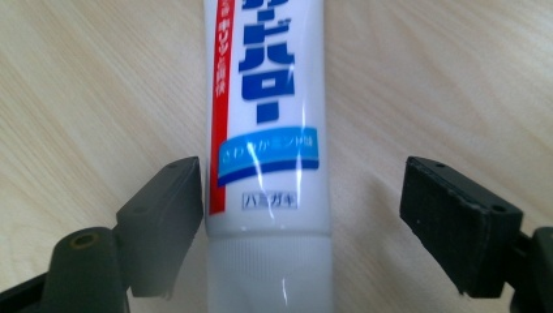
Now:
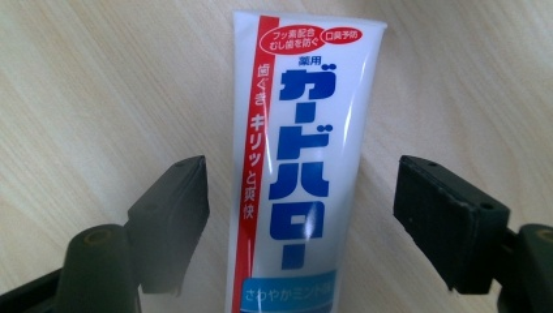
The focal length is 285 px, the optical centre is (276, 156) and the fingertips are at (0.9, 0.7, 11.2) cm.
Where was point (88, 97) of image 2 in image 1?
[76, 59]
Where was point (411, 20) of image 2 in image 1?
out of view
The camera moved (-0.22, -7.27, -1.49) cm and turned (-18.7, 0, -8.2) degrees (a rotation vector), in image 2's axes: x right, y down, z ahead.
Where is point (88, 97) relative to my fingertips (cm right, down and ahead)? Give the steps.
Match in image 1: (76, 59)
Lens distortion: small
Without the rotation = (76, 59) rotated by (18.7, 0, 8.2) degrees = (60, -99)
Disparity in y = -99 - 97 = -196 px
Pixels from centre = -99 - 156 = -255 px
Depth = (focal length * move down - pixels from centre * move ahead) / disparity = (285 * (-7.27) - (-255) * (-1.49)) / (-196) = (-2071.95 - 379.95) / (-196) = -2451.9 / (-196) = 12.5 cm
Right of the camera = (x - centre x) * depth / focal length = (88 - 276) * 12.5 / 285 = -8.2 cm
Down from the camera = (y - centre y) * depth / focal length = (97 - 156) * 12.5 / 285 = -2.6 cm
From the fingertips = (right, down, depth) - fingertips = (-8.2, -2.6, 12.5) - (0.9, 0.7, 11.2) = (-9.1, -3.3, 1.3) cm
Between the fingers? no
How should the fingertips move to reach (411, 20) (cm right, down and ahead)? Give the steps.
Match in image 1: out of view, so can't triangulate
Estimated depth ≈ 12.3 cm
Right of the camera = (x - centre x) * depth / focal length = (411 - 276) * 12.3 / 285 = 5.8 cm
Down from the camera = (y - centre y) * depth / focal length = (20 - 156) * 12.3 / 285 = -5.9 cm
From the fingertips = (right, down, depth) - fingertips = (5.8, -5.9, 12.3) - (0.9, 0.7, 11.2) = (4.9, -6.6, 1.1) cm
Between the fingers? no
